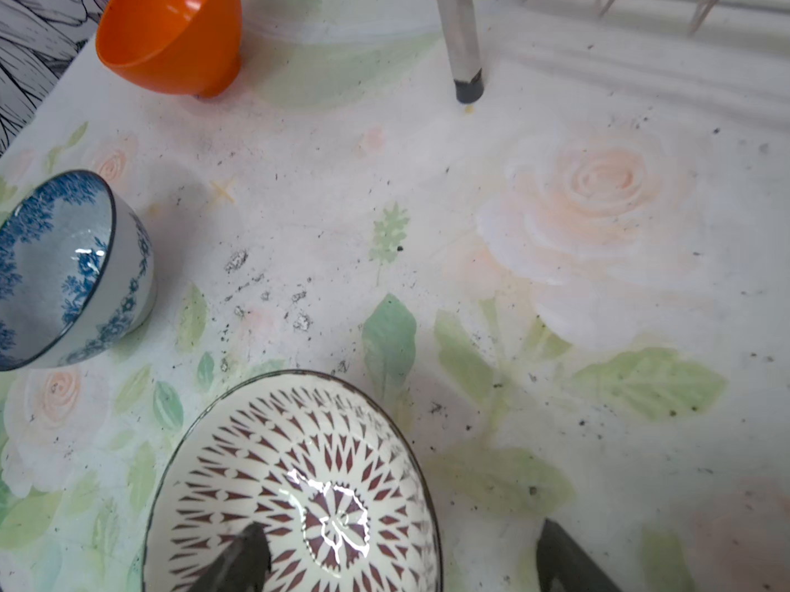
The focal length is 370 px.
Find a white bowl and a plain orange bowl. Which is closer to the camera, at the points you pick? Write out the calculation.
White bowl: at (65, 289), depth ≈ 26.3 cm
Plain orange bowl: at (195, 28), depth ≈ 23.9 cm
Compare the depths: 23.9 < 26.3
Closer to the camera: plain orange bowl
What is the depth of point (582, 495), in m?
0.15
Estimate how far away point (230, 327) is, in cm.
23.2
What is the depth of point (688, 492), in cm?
14.0
